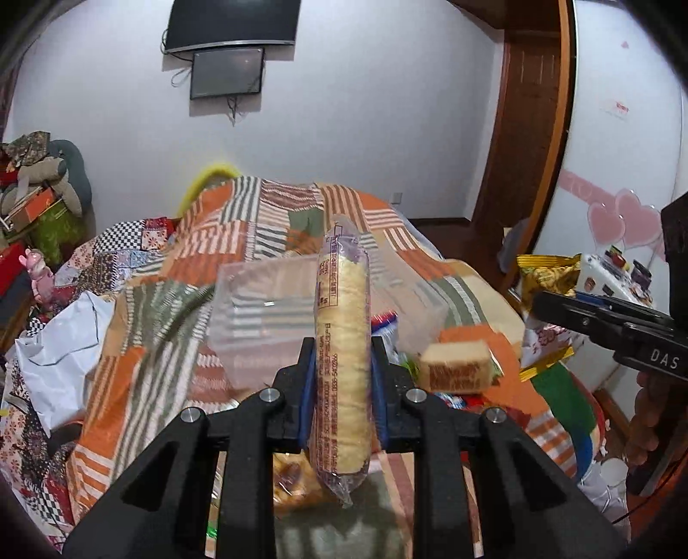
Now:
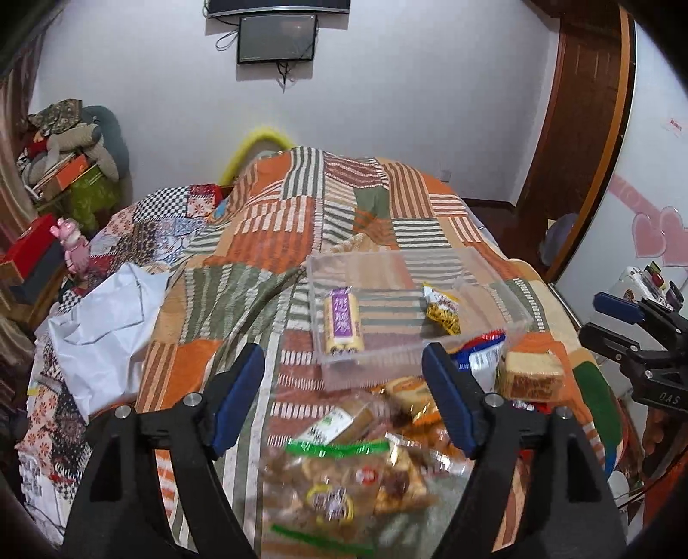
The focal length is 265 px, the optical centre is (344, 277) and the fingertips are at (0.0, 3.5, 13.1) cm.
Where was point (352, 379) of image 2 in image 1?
[258, 376]
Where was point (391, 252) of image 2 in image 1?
[312, 263]
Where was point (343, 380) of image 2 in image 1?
[249, 378]
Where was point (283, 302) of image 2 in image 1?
[204, 312]
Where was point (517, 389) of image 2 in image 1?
[437, 381]
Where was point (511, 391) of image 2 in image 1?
[431, 384]
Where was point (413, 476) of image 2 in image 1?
[306, 469]
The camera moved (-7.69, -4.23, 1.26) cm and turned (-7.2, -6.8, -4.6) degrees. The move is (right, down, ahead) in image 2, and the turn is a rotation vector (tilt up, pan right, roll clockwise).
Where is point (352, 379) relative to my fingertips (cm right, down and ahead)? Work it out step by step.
Same point in image 1: (258, 376)
Lens distortion: too large to triangulate
Estimated depth ≈ 25.5 cm
Right of the camera ≈ 0.8 cm
Down from the camera ≈ 10.3 cm
From the fingertips = (right, down, depth) − fingertips = (0.8, 10.3, 25.5) − (0.0, 3.5, 13.1) = (0.8, 6.8, 12.4) cm
Between the fingers? no
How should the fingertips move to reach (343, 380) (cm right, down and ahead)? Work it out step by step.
Same point in image 1: (249, 378)
Lens distortion: too large to triangulate
Estimated depth ≈ 25.4 cm
Right of the camera ≈ -0.1 cm
Down from the camera ≈ 10.4 cm
From the fingertips = (right, down, depth) − fingertips = (-0.1, 10.4, 25.4) − (0.0, 3.5, 13.1) = (-0.1, 6.9, 12.3) cm
Between the fingers? no
